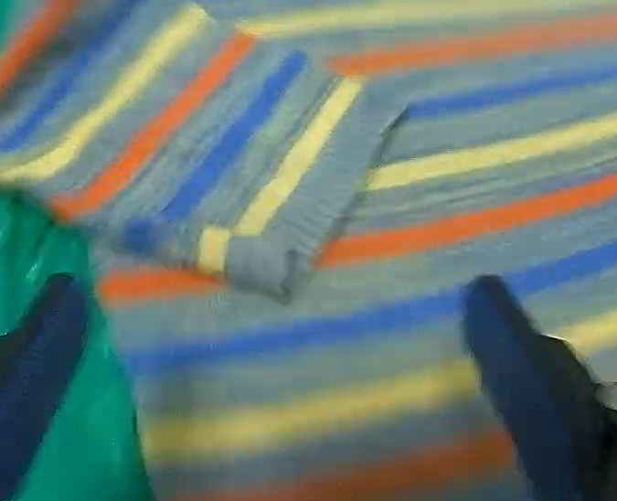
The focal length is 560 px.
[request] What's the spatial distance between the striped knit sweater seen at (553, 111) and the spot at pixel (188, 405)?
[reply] 16.7 centimeters.
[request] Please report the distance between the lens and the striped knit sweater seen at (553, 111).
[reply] 19.9 centimeters.
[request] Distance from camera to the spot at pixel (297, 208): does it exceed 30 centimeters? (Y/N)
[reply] N.
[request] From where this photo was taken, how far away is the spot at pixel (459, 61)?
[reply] 20.7 centimeters.
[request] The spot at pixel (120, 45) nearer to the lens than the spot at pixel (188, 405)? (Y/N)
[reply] N.
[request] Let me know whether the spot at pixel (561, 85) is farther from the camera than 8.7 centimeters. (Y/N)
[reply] Y.
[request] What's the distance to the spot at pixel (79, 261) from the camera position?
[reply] 18.3 centimeters.
